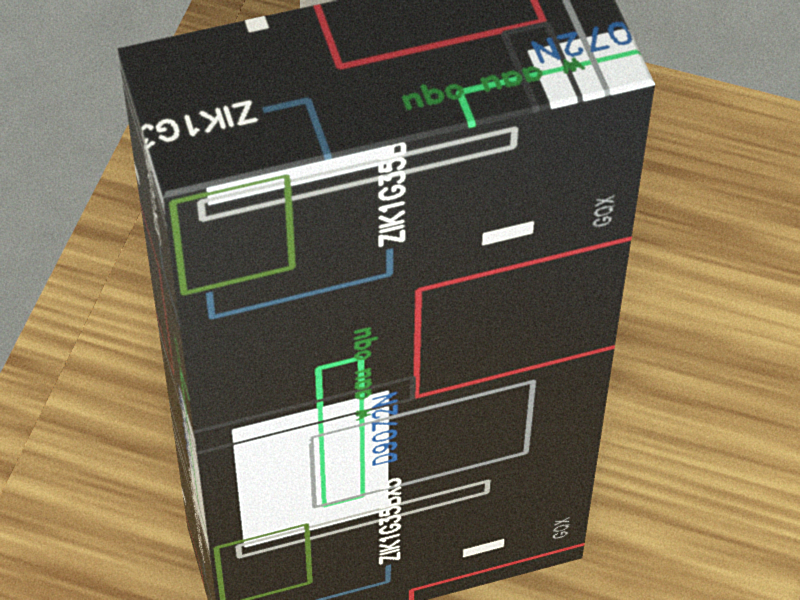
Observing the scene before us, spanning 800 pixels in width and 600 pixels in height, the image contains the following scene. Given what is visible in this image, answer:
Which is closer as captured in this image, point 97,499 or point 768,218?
point 97,499

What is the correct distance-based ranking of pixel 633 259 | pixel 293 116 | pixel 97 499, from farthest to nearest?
1. pixel 633 259
2. pixel 97 499
3. pixel 293 116

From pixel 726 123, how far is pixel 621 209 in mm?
218

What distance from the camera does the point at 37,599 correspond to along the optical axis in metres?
0.579

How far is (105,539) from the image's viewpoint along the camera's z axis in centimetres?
58.9

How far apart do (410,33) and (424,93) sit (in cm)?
1.5

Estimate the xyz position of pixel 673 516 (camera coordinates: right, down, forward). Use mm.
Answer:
(72, 57, 594)

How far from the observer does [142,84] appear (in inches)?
16.85

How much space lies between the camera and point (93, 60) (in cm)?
231.3

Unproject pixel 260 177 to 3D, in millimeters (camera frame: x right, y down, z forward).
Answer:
(-26, -23, 417)

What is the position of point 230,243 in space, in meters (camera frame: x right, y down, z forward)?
(-0.032, -0.011, 0.431)

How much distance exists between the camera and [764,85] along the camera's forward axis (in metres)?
2.300

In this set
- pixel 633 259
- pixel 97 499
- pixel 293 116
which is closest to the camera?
pixel 293 116

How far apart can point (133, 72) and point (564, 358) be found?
0.127 metres

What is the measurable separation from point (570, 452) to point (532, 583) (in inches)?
2.30

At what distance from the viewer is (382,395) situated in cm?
49.2

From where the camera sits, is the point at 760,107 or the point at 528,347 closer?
the point at 528,347

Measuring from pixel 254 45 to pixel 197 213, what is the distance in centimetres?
3.7

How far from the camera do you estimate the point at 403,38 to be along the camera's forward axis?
435mm

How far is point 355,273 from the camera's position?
451mm

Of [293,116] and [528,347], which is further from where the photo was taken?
[528,347]

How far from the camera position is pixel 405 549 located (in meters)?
0.553

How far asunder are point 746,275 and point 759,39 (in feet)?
5.702
